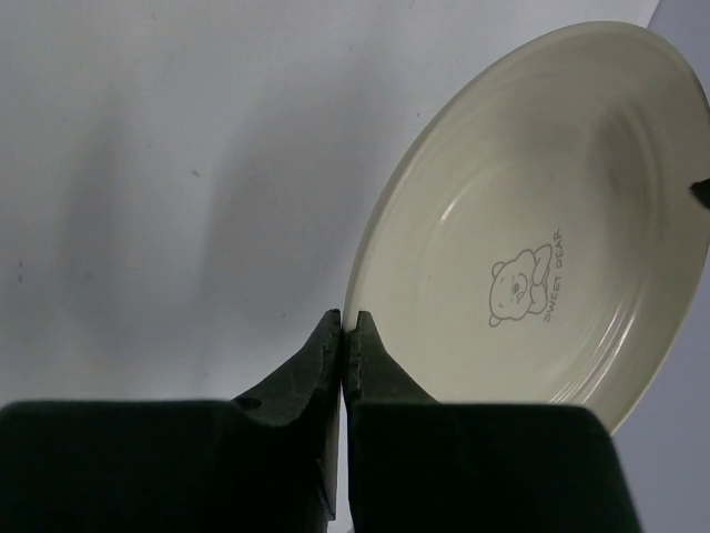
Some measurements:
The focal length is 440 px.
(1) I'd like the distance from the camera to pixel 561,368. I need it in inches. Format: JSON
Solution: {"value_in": 8.5}
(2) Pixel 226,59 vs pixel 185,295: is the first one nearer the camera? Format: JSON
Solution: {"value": true}
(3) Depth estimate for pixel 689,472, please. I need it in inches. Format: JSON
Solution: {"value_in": 23.0}
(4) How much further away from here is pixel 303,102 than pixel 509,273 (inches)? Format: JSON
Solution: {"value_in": 2.9}
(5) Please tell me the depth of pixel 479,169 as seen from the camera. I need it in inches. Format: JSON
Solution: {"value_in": 6.1}
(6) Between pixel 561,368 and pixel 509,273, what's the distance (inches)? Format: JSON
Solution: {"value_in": 2.8}
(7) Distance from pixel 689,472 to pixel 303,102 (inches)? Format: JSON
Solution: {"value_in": 27.2}
